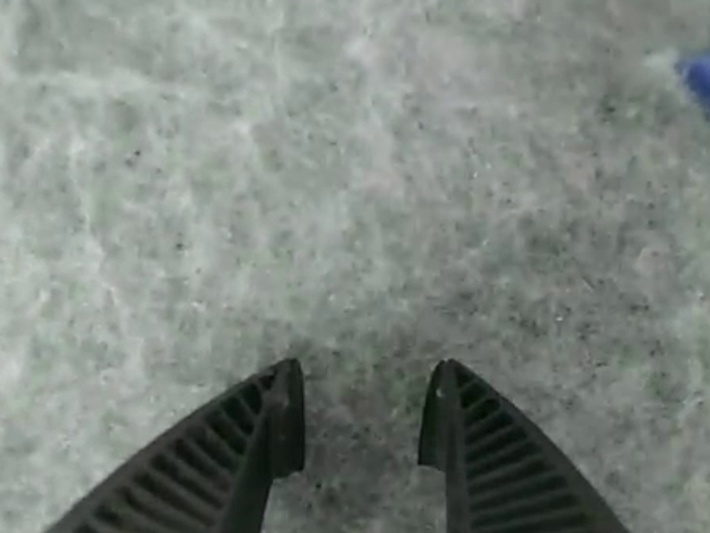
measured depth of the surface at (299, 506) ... 12 cm.
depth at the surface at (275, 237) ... 12 cm.
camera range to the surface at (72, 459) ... 12 cm.
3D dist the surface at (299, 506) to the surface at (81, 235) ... 6 cm.
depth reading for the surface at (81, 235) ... 12 cm.
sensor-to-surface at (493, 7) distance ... 13 cm.
